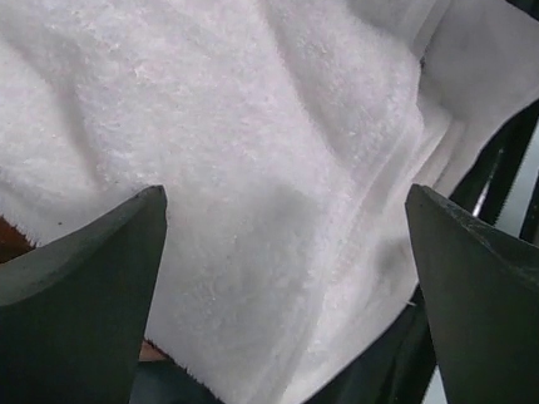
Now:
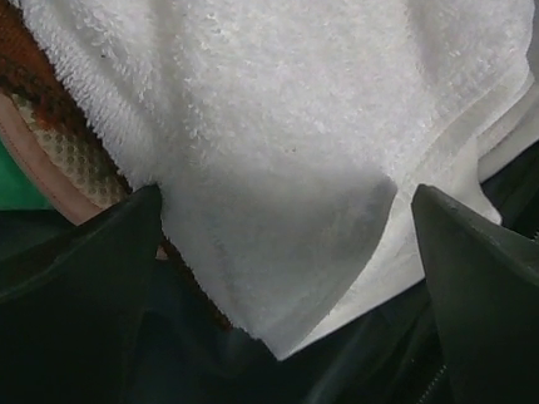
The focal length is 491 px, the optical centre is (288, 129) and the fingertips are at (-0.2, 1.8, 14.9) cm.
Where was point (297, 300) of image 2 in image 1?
[261, 377]
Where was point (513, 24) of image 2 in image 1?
[393, 97]
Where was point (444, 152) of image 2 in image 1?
[371, 212]
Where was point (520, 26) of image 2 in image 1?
[402, 96]
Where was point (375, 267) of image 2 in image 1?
[342, 323]
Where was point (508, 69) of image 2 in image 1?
[400, 134]
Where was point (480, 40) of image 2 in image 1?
[366, 120]
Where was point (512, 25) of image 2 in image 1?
[392, 98]
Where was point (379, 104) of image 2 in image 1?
[299, 192]
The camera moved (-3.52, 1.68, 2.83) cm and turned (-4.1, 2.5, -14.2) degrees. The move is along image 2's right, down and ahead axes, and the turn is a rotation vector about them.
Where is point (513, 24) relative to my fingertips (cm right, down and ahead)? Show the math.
Same point in image 1: (393, 97)
Lens distortion: small
Corrected for the turn = (393, 97) rotated by (4.1, -2.5, 14.2) degrees = (380, 86)
Parallax in x = 380 − 513 = -133 px
Pixels from centre = 380 − 288 = 92 px
Depth = (focal length × move right − pixels from centre × move ahead) ÷ parallax = (491 × (-3.52) − 92 × 2.83) ÷ (-133) = (-1728.32 − 260.36) ÷ (-133) = -1988.68 ÷ (-133) = 15.0 cm
Right of the camera = (x − centre x) × depth ÷ focal length = (513 − 288) × 15.0 ÷ 491 = 6.9 cm
Down from the camera = (y − centre y) × depth ÷ focal length = (24 − 129) × 15.0 ÷ 491 = -3.2 cm
From the fingertips = (right, down, depth) − fingertips = (6.9, -3.2, 15.0) − (-0.2, 1.8, 14.9) = (7.1, -5.0, 0.1) cm
Between the fingers? no
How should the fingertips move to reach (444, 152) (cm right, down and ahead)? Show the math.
Same point in image 1: (371, 212)
Lens distortion: small
Corrected for the turn = (371, 212) rotated by (4.1, -2.5, 14.2) degrees = (330, 191)
Parallax in x = 330 − 444 = -114 px
Pixels from centre = 330 − 288 = 42 px
Depth = (focal length × move right − pixels from centre × move ahead) ÷ parallax = (491 × (-3.52) − 42 × 2.83) ÷ (-114) = (-1728.32 − 118.86) ÷ (-114) = -1847.18 ÷ (-114) = 16.2 cm
Right of the camera = (x − centre x) × depth ÷ focal length = (444 − 288) × 16.2 ÷ 491 = 5.1 cm
Down from the camera = (y − centre y) × depth ÷ focal length = (152 − 129) × 16.2 ÷ 491 = 0.8 cm
From the fingertips = (right, down, depth) − fingertips = (5.1, 0.8, 16.2) − (-0.2, 1.8, 14.9) = (5.3, -1.0, 1.3) cm
Between the fingers? no
